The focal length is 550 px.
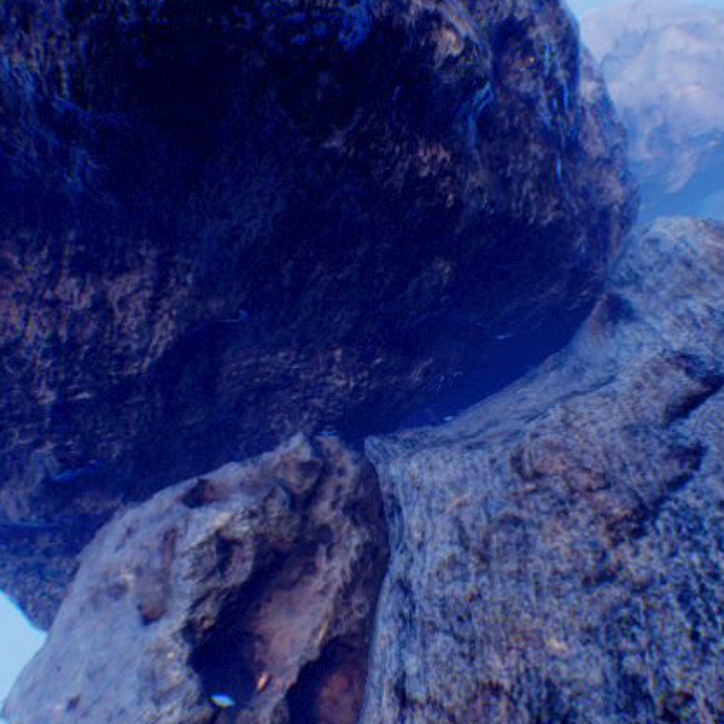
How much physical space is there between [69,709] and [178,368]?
2.22 m

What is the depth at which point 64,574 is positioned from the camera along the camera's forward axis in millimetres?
5067

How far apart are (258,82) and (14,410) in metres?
2.67

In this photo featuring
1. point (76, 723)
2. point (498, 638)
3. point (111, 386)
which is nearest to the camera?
point (498, 638)

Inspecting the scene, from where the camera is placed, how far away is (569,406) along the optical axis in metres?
3.93

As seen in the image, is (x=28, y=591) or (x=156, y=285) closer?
(x=156, y=285)

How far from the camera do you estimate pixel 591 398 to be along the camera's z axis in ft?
12.6

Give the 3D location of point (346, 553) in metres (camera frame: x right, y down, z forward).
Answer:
(-0.10, 1.35, 3.87)

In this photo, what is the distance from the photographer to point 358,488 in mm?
4165

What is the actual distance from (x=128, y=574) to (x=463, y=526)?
2304 mm

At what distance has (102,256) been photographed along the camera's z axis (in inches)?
142

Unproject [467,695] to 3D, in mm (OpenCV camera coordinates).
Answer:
(549, 1717, 2764)

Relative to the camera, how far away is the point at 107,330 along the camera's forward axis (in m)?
3.76

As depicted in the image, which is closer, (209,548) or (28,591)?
(209,548)

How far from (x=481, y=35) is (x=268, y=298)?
7.27ft

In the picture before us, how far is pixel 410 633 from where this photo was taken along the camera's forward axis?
3256mm

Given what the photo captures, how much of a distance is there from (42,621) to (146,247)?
4.09 meters

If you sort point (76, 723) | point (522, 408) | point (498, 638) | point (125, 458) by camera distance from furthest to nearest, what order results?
1. point (522, 408)
2. point (125, 458)
3. point (76, 723)
4. point (498, 638)

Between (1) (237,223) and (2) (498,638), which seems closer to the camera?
(2) (498,638)

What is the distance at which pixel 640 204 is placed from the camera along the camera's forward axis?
447 inches

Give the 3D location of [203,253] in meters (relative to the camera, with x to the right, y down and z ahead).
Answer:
(-1.01, -0.70, 3.67)

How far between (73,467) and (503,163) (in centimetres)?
380

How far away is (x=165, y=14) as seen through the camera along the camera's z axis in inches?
96.3
